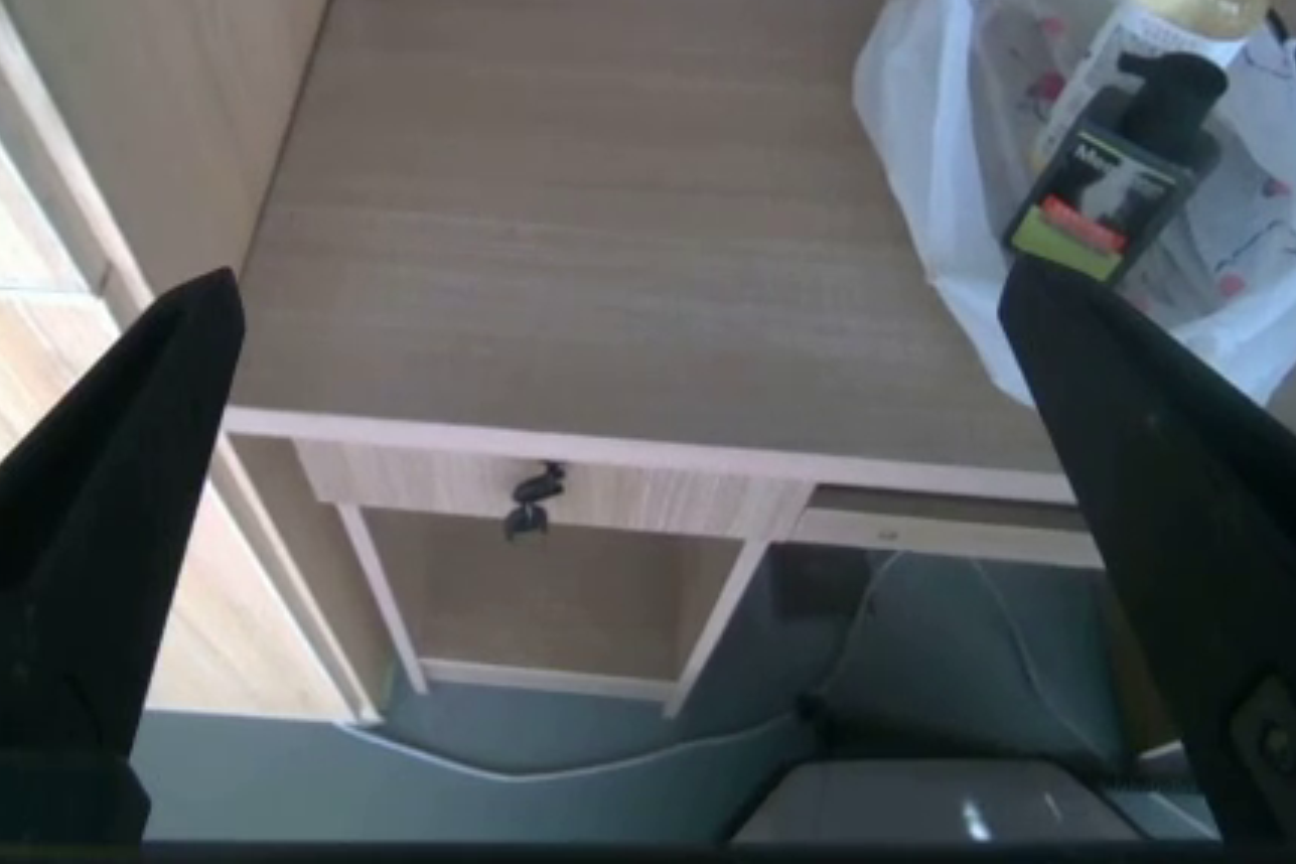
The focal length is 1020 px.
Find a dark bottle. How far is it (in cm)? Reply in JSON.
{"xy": [1134, 164], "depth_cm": 45.8}
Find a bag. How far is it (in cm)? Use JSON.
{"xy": [953, 143], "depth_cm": 48.1}
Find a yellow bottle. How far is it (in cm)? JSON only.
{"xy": [1194, 7], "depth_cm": 45.7}
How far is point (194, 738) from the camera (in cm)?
105.9
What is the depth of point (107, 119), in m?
0.37
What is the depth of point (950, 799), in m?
1.01
